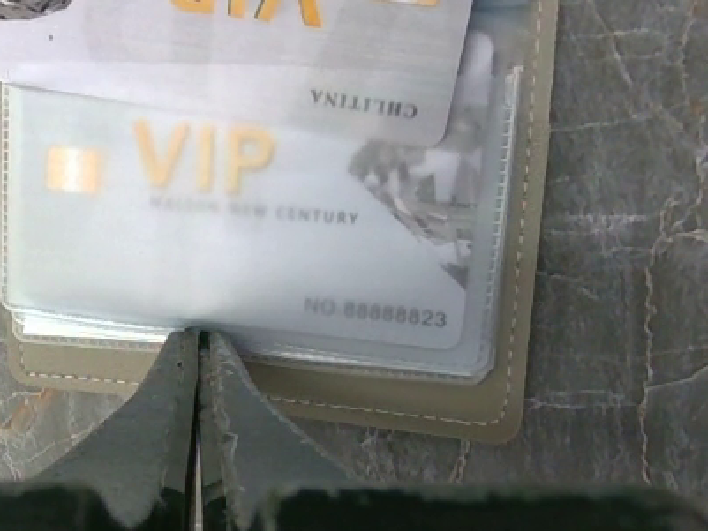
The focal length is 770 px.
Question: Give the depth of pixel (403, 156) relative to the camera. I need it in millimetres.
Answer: around 133 millimetres

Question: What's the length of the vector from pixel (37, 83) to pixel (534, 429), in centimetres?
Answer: around 11.3 centimetres

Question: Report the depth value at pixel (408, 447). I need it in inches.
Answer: around 6.1 inches

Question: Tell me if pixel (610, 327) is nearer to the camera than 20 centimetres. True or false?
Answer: true

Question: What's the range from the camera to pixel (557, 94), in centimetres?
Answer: around 14.0 centimetres

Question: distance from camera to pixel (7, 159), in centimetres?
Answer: around 14.1 centimetres

